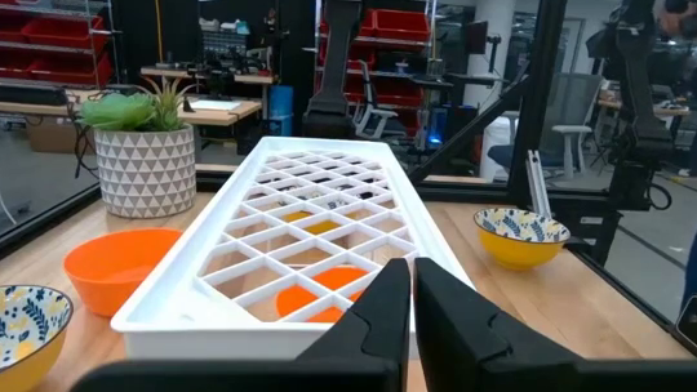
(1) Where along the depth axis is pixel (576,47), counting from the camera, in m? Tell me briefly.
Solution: Pixel (576,47) lies at roughly 4.423 metres from the camera.
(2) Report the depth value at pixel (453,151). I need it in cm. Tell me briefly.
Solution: Pixel (453,151) is at a depth of 76.2 centimetres.
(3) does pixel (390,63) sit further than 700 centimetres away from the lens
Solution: No.
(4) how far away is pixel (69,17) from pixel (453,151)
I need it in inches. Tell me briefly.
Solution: A straight line from pixel (453,151) to pixel (69,17) would be 205.0 inches long.
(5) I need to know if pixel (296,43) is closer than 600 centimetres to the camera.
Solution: Yes.
